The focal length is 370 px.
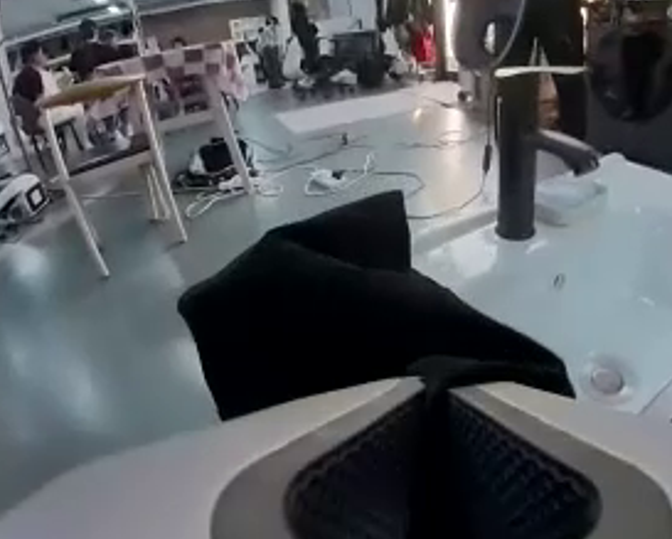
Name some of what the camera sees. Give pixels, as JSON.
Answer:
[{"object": "bag", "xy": [336, 306]}]

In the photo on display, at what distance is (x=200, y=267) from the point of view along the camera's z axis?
1416 mm

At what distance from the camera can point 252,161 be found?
7.114 ft

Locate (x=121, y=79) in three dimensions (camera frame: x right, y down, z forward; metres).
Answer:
(-0.776, -0.607, 1.160)

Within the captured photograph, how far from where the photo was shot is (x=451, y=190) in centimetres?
161.6

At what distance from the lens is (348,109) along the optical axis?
3.257 meters

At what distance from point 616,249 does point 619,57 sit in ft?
5.992

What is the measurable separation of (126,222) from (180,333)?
1.063 meters

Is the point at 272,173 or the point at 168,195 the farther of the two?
the point at 272,173

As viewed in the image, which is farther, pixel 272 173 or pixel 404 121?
pixel 404 121

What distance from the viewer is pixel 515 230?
0.354 metres

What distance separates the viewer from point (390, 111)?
9.897 ft

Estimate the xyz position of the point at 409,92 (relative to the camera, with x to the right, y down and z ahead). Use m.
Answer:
(0.735, -1.902, 3.631)

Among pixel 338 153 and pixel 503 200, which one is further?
pixel 338 153

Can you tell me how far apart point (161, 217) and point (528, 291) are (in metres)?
1.816

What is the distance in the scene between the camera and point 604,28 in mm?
1309

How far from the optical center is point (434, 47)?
3.859 m

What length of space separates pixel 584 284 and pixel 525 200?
11.9 centimetres
